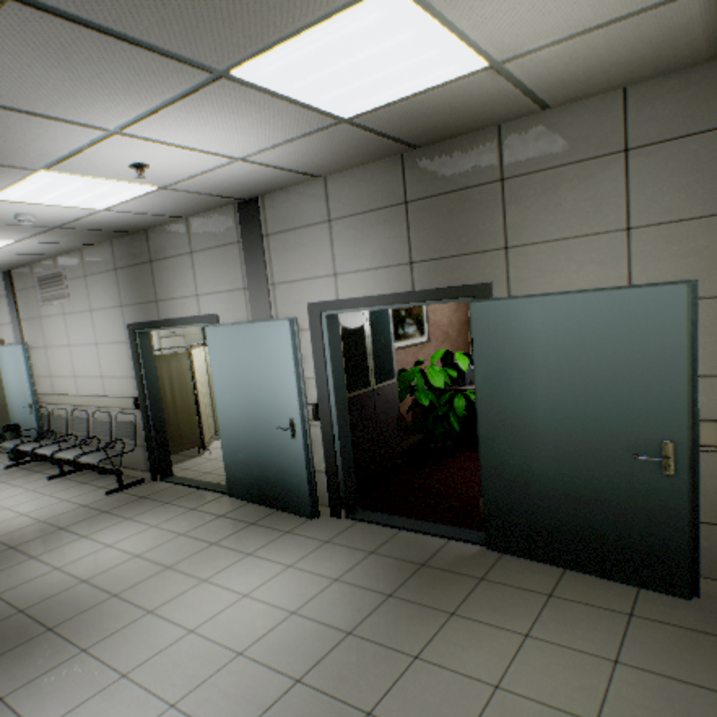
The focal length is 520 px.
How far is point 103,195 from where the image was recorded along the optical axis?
4652 millimetres

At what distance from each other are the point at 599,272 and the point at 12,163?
4045mm

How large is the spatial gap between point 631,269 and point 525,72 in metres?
1.41

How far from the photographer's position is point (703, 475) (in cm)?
336

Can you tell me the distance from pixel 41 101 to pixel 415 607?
12.3 ft

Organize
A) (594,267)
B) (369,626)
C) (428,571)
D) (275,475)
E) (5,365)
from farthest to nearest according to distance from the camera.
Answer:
(5,365)
(275,475)
(428,571)
(594,267)
(369,626)

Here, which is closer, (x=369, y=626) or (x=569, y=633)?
(x=569, y=633)

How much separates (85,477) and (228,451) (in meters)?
3.16

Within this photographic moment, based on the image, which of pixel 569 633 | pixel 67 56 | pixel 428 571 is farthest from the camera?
pixel 428 571

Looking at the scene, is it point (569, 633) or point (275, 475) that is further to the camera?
point (275, 475)

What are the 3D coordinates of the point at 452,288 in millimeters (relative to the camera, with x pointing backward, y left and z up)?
(-4191, -754, 546)

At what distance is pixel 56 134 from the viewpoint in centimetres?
315

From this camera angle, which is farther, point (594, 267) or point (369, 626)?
point (594, 267)

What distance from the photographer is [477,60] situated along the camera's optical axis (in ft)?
9.07

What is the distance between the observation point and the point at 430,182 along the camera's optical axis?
13.8 ft

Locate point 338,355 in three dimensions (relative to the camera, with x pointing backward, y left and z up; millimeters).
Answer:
(-5163, 191, 19)

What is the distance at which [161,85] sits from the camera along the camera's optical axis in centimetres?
267

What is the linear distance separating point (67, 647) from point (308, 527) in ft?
7.31

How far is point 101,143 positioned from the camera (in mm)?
3384

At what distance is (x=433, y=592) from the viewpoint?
3716 millimetres

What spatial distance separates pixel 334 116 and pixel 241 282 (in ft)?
8.58

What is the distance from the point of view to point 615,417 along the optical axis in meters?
3.46

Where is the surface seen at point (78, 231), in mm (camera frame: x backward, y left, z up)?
(-6129, 3260, 1462)
